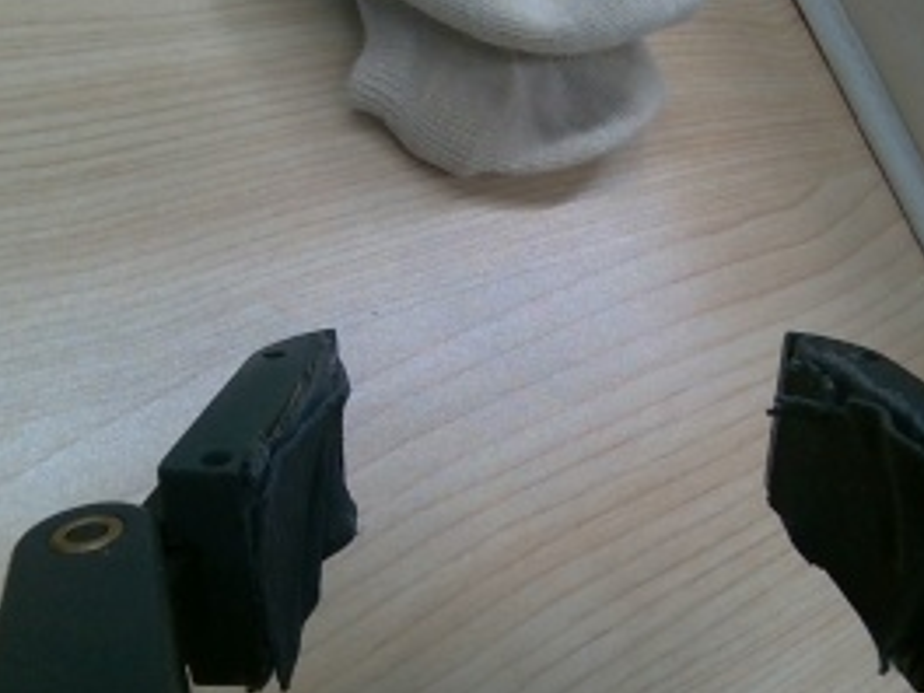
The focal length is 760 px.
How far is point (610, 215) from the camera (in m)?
0.178
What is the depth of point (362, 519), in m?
0.141
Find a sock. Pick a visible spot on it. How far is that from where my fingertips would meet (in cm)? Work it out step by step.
Where the fingertips would meet: pixel (551, 388), depth ~ 11.2 cm
Sock: pixel (491, 110), depth ~ 15.6 cm
Ahead = object depth - fingertip depth = 15.6 - 11.2 = 4.4 cm
Right of the fingertips ~ -0.8 cm
Down from the fingertips ~ -5.7 cm
Total distance = sqrt(ahead**2 + right**2 + down**2) = sqrt(4.4**2 + (-0.8)**2 + (-5.7)**2) = 7.2 cm
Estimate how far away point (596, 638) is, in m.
0.147
